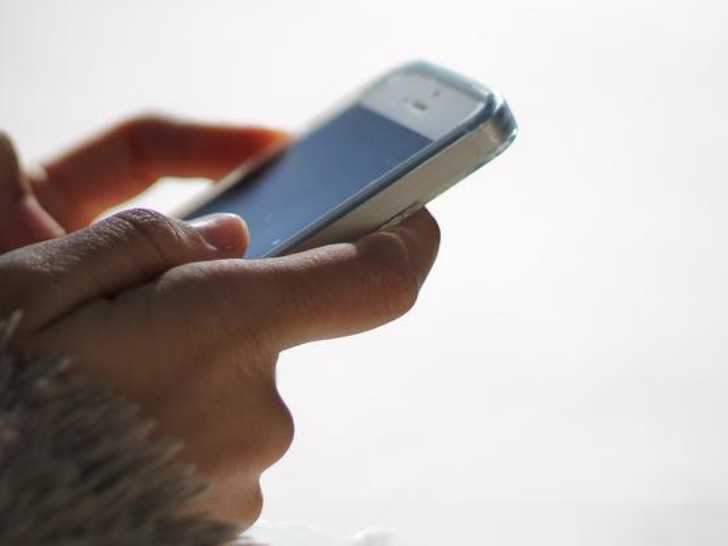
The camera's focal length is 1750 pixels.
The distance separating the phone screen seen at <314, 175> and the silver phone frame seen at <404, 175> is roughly 0.040 meters.
